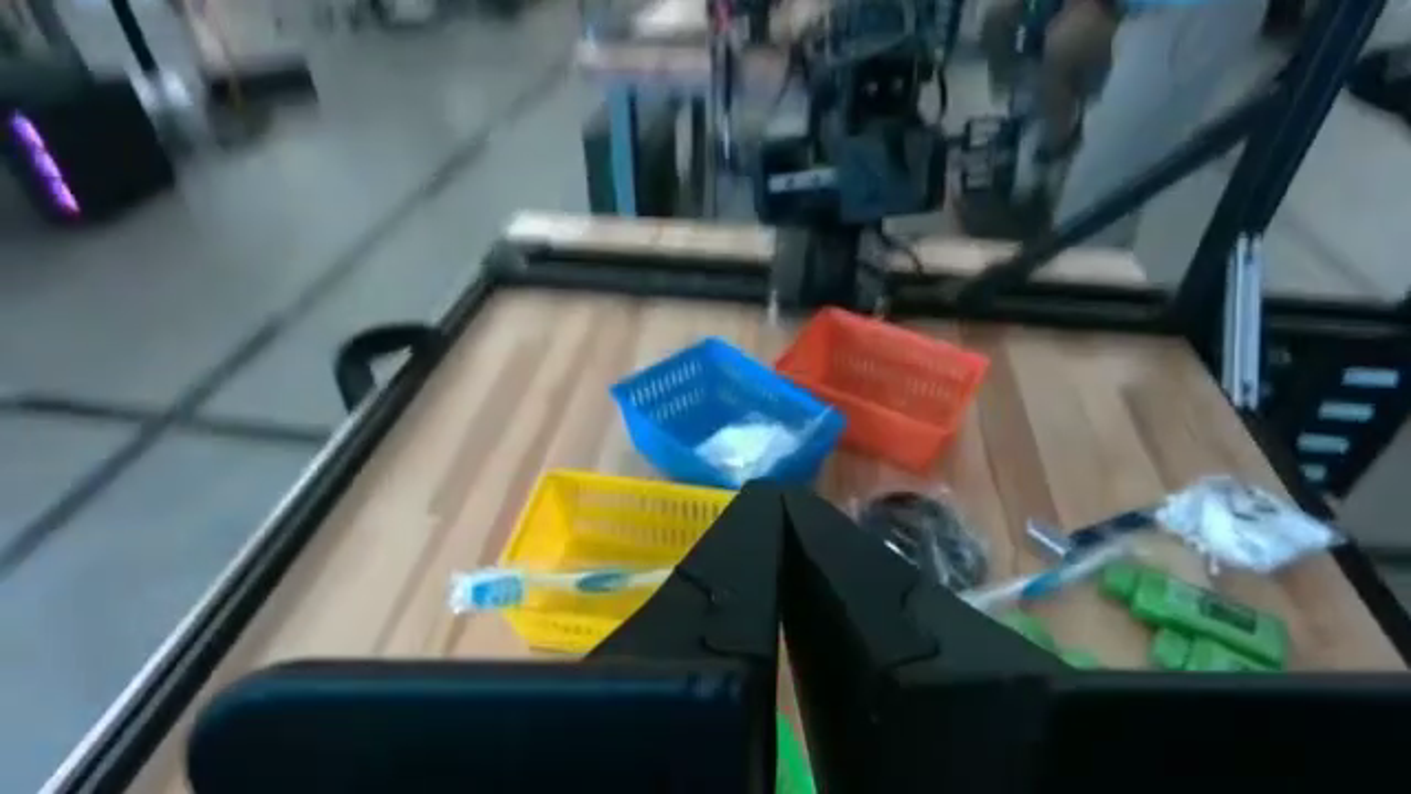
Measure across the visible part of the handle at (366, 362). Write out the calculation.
Physical span: about 9.3 cm
Edges: (335, 385), (419, 325)
Span in the image = sqrt((419 - 335)^2 + (385 - 325)^2) = 103 px
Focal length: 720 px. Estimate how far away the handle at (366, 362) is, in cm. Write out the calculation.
Depth = focal length * physical span / span in the image = 720 * 9.3 / 103 = 65.0 cm
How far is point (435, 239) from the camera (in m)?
2.95
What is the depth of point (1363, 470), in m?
0.77
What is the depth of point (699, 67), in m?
1.72
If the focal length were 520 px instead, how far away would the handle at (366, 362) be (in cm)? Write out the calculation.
Depth = focal length * physical span / span in the image = 520 * 9.3 / 103 = 47.0 cm
